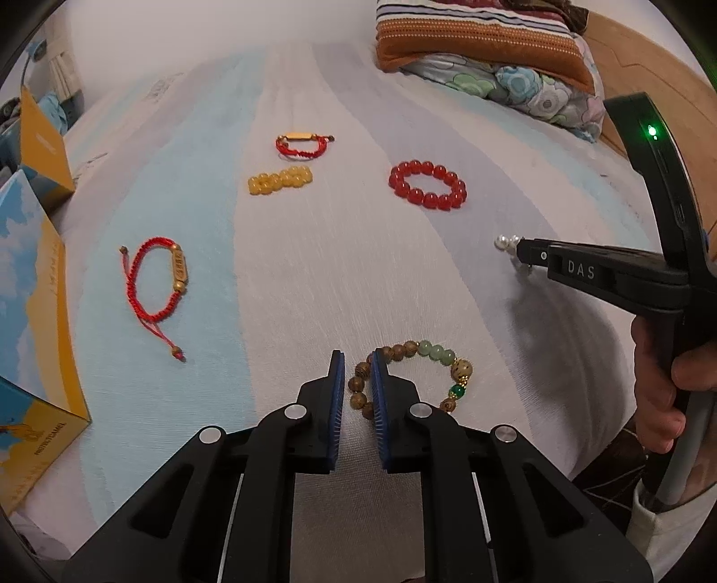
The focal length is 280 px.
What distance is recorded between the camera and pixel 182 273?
15.7 cm

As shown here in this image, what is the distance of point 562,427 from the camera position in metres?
0.127

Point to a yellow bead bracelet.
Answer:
(280, 180)

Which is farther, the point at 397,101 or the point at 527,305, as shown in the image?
the point at 397,101

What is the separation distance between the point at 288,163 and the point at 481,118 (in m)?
0.431

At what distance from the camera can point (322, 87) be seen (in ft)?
1.517

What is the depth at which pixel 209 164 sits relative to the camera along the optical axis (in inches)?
9.65

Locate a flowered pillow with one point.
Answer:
[493,58]

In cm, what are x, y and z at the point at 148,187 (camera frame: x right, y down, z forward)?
(-22.9, -11.7, 22.2)

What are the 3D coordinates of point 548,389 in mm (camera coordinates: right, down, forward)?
(127, 63, 141)

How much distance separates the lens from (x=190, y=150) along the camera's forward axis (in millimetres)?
273

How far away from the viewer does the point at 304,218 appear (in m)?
0.199

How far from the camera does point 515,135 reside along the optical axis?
15.55 inches

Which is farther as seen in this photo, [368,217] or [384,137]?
[384,137]

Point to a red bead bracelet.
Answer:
(428, 184)

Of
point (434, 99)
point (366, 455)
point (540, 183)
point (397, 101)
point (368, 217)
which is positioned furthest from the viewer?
point (434, 99)

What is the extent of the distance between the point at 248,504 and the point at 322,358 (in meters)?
0.103

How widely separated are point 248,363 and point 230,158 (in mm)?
232

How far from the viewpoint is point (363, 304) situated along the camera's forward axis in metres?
0.164

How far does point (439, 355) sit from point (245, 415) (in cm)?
11.1
